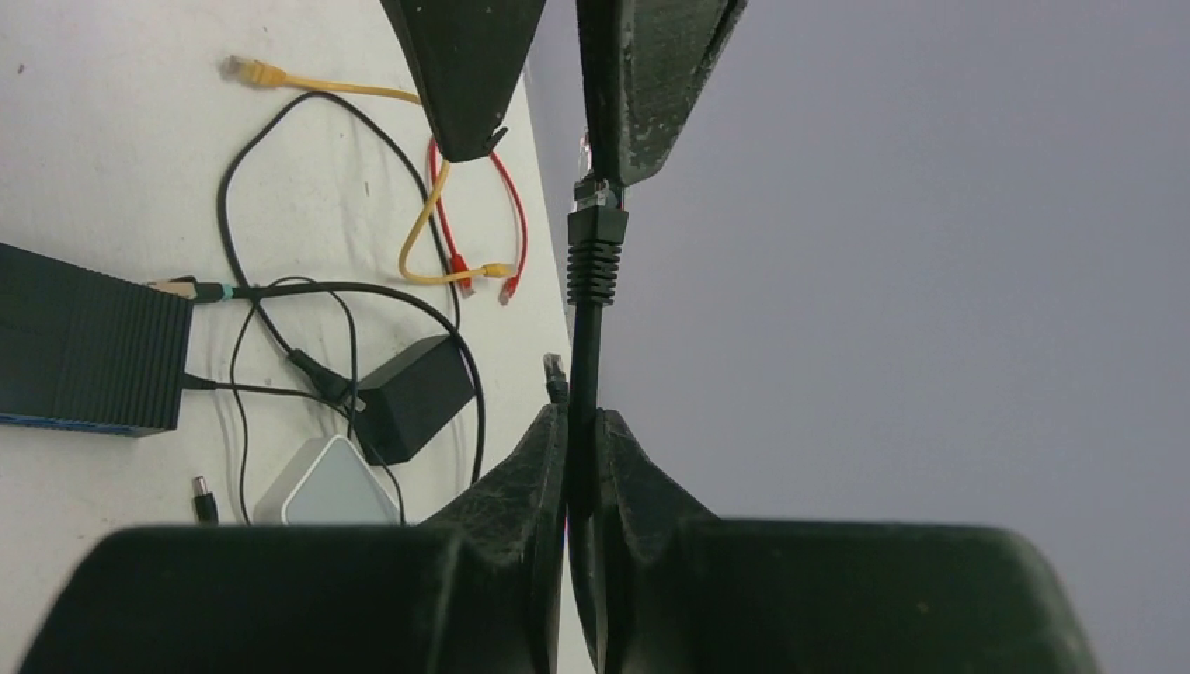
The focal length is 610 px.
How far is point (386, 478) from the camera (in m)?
0.445
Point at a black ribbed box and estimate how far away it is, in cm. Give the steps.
Pixel: (93, 329)
Edge pixels: (82, 430), (96, 273)
Size in pixels = sqrt((96 - 82)^2 + (430 - 273)^2) = 158 px
Actual size: about 6.7 cm
Depth = focal length * actual size / size in pixels = 610 * 6.7 / 158 = 25.9 cm
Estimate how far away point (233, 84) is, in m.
0.377
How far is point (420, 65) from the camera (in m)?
0.133
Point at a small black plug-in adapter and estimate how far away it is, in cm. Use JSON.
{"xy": [414, 392], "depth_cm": 43.5}
